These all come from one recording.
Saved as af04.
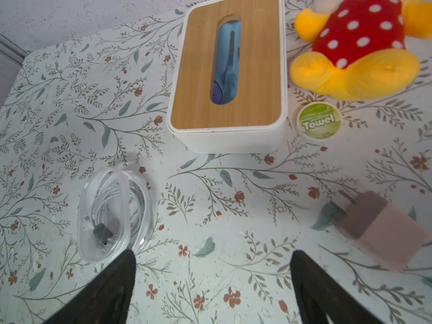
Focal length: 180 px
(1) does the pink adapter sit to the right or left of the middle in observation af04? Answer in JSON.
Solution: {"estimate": "right"}
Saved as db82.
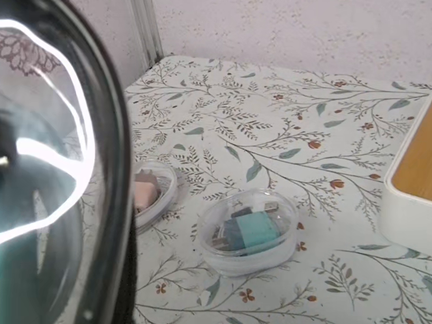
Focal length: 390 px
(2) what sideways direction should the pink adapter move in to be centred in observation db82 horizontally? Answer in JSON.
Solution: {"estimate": "right"}
